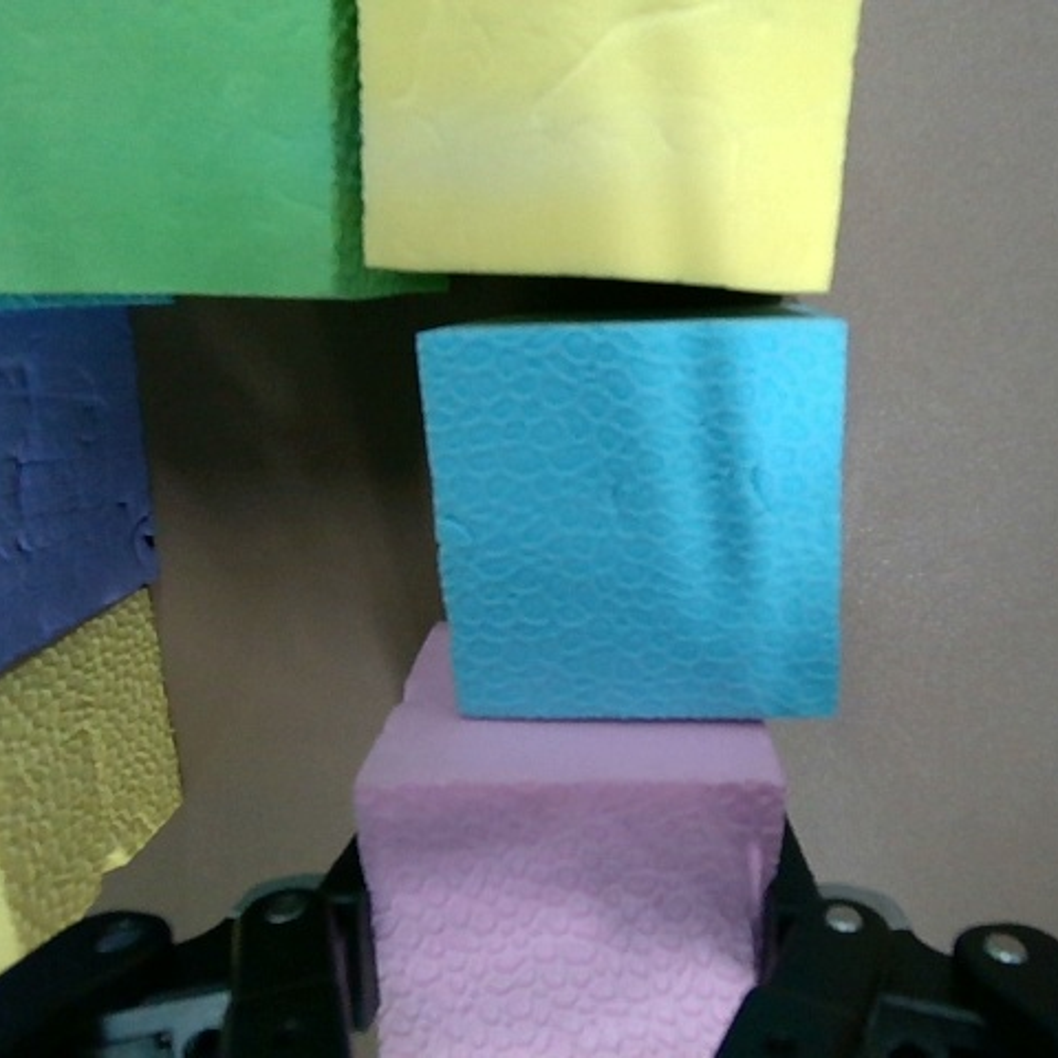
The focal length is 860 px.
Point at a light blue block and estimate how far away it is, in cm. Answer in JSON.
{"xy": [635, 521], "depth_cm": 12.4}
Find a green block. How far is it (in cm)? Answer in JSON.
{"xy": [135, 146], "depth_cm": 11.2}
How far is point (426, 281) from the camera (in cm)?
14.8
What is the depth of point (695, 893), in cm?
12.2
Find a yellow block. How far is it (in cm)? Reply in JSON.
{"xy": [611, 133], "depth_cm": 10.8}
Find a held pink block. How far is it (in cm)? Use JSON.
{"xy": [569, 891], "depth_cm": 12.1}
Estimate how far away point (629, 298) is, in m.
0.167
